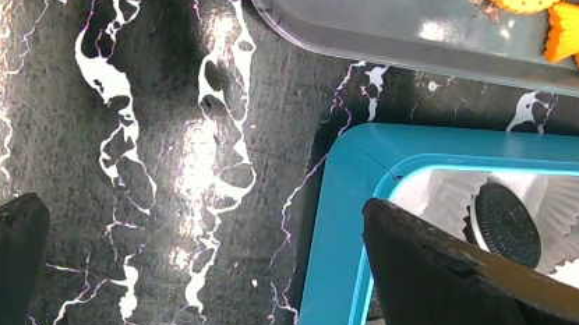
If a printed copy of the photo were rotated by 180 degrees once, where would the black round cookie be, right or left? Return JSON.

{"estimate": "left"}

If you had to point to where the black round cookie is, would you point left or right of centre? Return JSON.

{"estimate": "right"}

